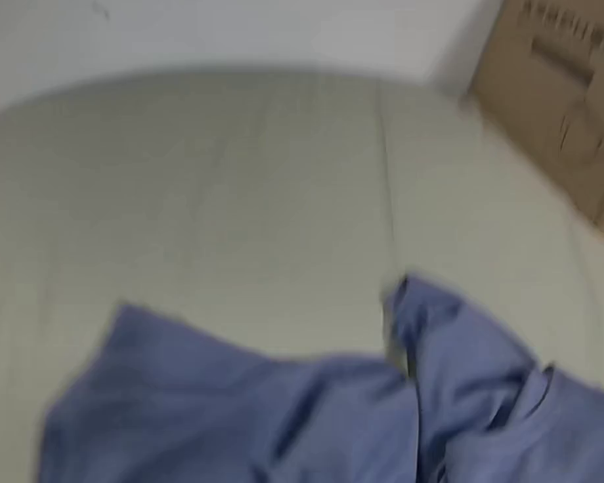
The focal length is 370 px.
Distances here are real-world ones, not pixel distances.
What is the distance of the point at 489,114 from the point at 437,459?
0.871m

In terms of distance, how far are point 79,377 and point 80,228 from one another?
0.624 ft

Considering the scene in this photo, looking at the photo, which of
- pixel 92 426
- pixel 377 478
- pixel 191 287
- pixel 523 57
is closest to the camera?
pixel 377 478

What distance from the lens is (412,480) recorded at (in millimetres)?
193

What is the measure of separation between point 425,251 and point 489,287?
8.1cm

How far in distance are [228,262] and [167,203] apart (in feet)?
0.410

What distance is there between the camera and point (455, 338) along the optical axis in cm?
26.9

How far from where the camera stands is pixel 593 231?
507 mm

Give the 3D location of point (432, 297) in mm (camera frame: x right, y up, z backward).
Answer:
(115, -47, -313)

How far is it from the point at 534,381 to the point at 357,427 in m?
0.145

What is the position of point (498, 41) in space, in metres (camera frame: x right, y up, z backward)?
(0.449, 0.553, -0.806)

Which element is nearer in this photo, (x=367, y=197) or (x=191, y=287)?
(x=191, y=287)

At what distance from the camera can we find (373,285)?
34.5 cm

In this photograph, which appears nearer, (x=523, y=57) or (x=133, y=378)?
(x=133, y=378)

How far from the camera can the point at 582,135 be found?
54.6 centimetres

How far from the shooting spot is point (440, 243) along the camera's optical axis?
40.5 cm

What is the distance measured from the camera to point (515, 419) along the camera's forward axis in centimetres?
20.6

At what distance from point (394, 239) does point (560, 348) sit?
21.5 cm

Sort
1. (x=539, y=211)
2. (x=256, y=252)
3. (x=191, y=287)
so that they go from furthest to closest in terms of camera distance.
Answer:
(x=539, y=211), (x=256, y=252), (x=191, y=287)

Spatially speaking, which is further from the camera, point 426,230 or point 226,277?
point 426,230

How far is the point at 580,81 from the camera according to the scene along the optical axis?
0.546 metres

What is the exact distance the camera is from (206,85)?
72.3cm

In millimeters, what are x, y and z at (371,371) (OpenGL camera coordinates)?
(50, -95, -258)
